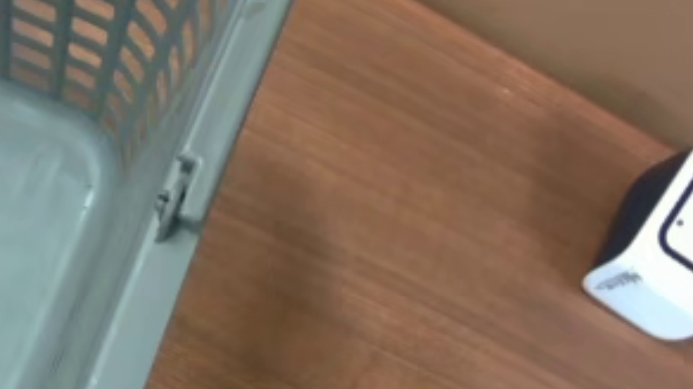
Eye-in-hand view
Input: From where this photo was taken, how far away is point column 269, row 20?
Output: Approx. 265 millimetres
Input: what is distance of point column 248, row 10 to the camera
Output: Approx. 263 millimetres
Input: Tell me if point column 331, row 195 is nearer to the camera than 240 millimetres.
Output: Nope
